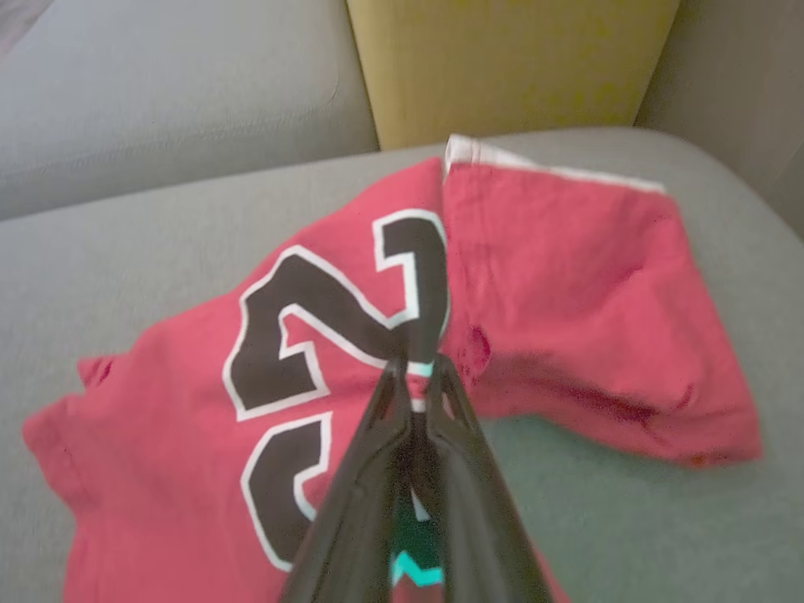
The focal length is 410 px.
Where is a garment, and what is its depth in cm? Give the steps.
Position in the image: (515, 269)
Edge pixels: (41, 466), (697, 271)
Size in pixels = √((697 − 41)² + (466 − 271)²) = 684 px
Real size ≈ 34.0 cm
Distance = focal length × real size / size in pixels = 410 × 34.0 / 684 = 20.4 cm
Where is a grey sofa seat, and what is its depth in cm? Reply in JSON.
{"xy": [154, 93], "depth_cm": 47.4}
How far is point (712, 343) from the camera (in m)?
0.20
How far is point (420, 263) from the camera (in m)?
0.10
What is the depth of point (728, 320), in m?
0.25
